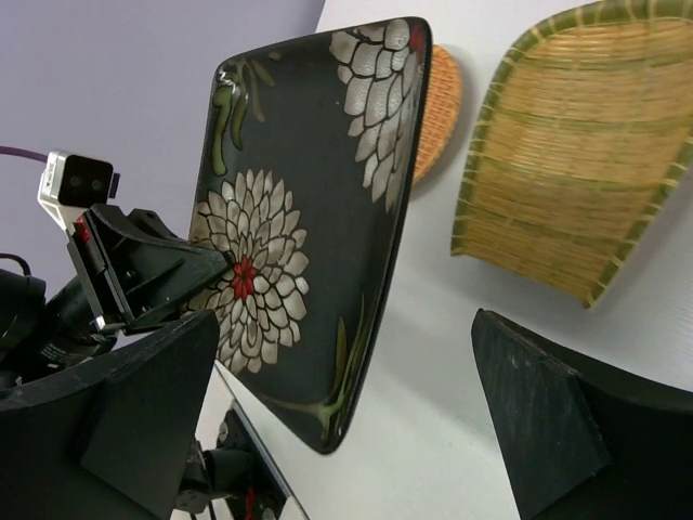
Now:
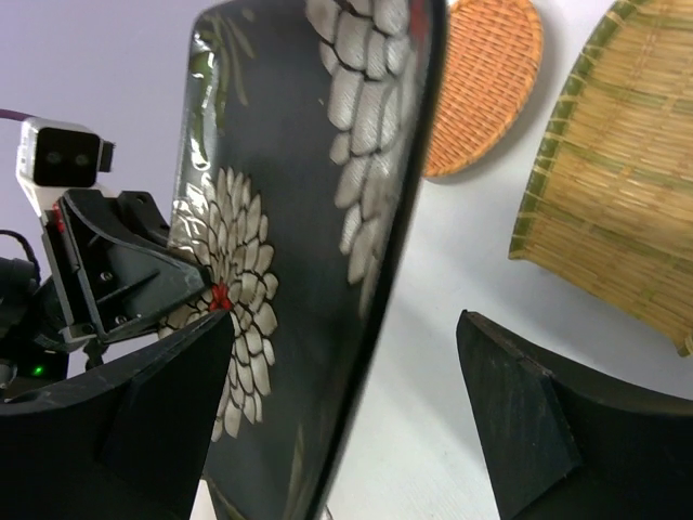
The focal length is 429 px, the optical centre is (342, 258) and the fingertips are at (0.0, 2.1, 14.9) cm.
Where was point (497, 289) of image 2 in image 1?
[448, 281]
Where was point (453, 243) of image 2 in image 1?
[406, 251]
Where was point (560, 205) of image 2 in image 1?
[486, 207]
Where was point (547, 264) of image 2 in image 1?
[481, 256]
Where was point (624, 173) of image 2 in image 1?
[531, 177]
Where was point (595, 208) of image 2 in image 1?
[512, 206]
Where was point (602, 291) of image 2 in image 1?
[524, 270]
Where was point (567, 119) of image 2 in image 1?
[484, 139]
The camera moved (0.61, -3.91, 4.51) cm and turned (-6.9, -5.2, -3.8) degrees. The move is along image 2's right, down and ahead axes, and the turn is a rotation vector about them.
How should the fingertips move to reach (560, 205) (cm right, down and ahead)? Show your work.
Match in image 1: (486, 207)
Lens distortion: small
Without the rotation = (486, 207) rotated by (6.9, 5.2, 3.8) degrees = (540, 162)
Parallax in y = 162 - 205 = -43 px
Pixels from centre = 162 - 258 = -96 px
Depth = (focal length · move down - pixels from centre · move ahead) / parallax = (429 · (-3.91) - (-96) · 4.51) / (-43) = (-1677.39 - (-432.96)) / (-43) = -1244.43 / (-43) = 28.9 cm
Right of the camera = (x - centre x) · depth / focal length = (560 - 342) · 28.9 / 429 = 14.7 cm
Down from the camera = (y - centre y) · depth / focal length = (205 - 258) · 28.9 / 429 = -3.6 cm
Offset = (right, down, depth) - fingertips = (14.7, -3.6, 28.9) - (0.0, 2.1, 14.9) = (14.7, -5.7, 14.0) cm
Would closing now pinch that exact spot? no
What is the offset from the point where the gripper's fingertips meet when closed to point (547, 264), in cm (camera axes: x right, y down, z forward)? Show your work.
Match in image 1: (481, 256)
Lens distortion: small
Without the rotation = (481, 256) rotated by (6.9, 5.2, 3.8) degrees = (528, 214)
Parallax in y = 214 - 264 = -50 px
Pixels from centre = 214 - 258 = -44 px
Depth = (focal length · move down - pixels from centre · move ahead) / parallax = (429 · (-3.91) - (-44) · 4.51) / (-50) = (-1677.39 - (-198.44)) / (-50) = -1478.95 / (-50) = 29.6 cm
Right of the camera ≈ 14.3 cm
Down from the camera ≈ 0.5 cm
Offset = (right, down, depth) - fingertips = (14.3, 0.5, 29.6) - (0.0, 2.1, 14.9) = (14.3, -1.6, 14.7) cm
Would closing now pinch that exact spot? no
